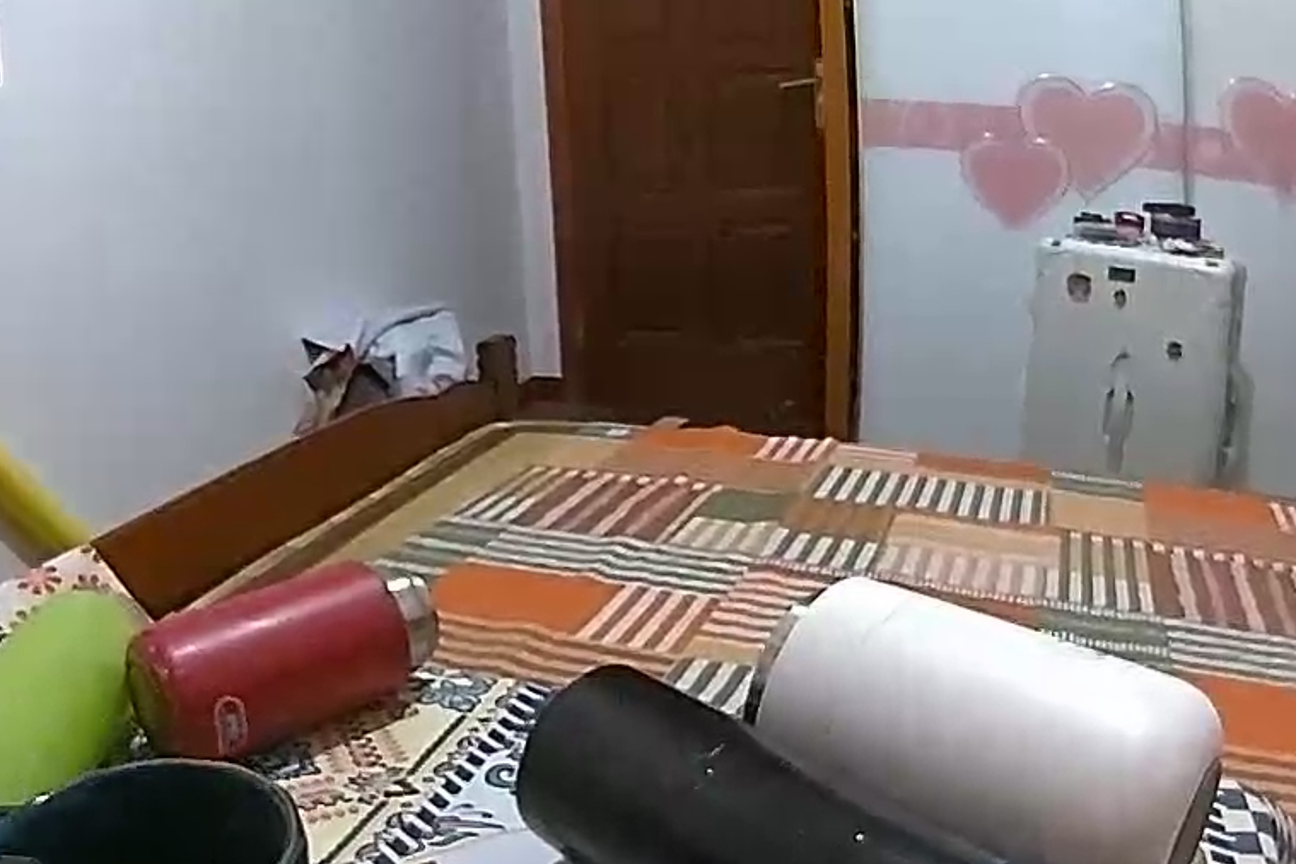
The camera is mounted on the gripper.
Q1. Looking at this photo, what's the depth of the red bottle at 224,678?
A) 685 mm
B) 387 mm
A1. B)

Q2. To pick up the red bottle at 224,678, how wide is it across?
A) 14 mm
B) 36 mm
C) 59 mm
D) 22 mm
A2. C)

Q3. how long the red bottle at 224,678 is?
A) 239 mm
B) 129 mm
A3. B)

